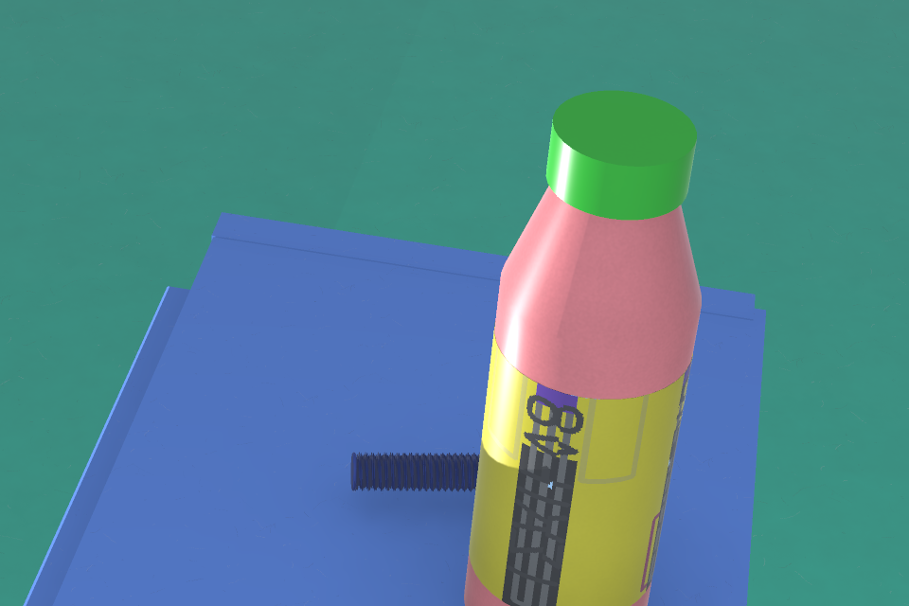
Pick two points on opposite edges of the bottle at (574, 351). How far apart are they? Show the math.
Physical size ≈ 4.3 cm
Opposite edges: (492, 341), (690, 366)
Size in pixels = √((690 − 492)² + (366 − 341)²) = 200 px
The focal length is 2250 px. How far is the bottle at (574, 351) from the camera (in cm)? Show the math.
Depth = focal length × physical size / size in pixels = 2250 × 4.3 / 200 = 48.4 cm
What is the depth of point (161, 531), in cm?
55.2
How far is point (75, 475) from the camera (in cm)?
254.2
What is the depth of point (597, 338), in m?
0.470
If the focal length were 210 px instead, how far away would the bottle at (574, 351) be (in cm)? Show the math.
Depth = focal length × physical size / size in pixels = 210 × 4.3 / 200 = 4.5 cm
